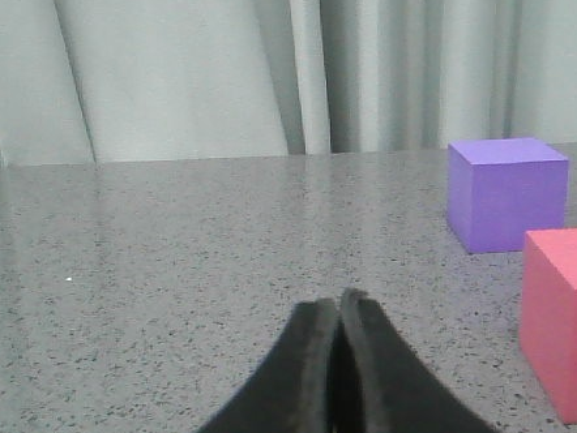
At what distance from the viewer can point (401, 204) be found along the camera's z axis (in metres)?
0.500

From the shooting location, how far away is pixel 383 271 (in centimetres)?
38.6

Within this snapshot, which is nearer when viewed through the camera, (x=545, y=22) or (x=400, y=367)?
(x=400, y=367)

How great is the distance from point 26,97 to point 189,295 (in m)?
0.366

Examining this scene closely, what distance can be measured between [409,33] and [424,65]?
0.123 ft

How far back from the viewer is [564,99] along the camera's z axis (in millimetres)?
643

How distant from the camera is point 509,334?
0.310 m

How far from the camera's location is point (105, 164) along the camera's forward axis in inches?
26.05

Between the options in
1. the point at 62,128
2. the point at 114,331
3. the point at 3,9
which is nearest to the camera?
the point at 114,331

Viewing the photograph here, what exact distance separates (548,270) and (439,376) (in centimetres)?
6.8

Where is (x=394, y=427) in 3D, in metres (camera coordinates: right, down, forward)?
(0.012, 0.023, 0.071)

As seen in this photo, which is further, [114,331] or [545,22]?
[545,22]

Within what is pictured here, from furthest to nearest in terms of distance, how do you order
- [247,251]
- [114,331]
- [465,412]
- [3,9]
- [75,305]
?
1. [3,9]
2. [247,251]
3. [75,305]
4. [114,331]
5. [465,412]

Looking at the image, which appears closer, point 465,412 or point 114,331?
point 465,412

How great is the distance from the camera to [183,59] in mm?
630

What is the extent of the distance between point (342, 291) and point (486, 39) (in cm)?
37.6

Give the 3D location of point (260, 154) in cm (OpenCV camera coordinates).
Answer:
(-2.9, -6.4, 66.3)

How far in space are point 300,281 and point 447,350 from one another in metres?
0.109

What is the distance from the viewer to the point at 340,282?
0.377 metres

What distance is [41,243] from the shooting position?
0.467 meters

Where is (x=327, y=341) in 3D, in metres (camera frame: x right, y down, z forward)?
(0.006, 0.019, 0.097)

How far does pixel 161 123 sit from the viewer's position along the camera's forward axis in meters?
0.655

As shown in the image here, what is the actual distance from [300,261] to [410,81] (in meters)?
0.317
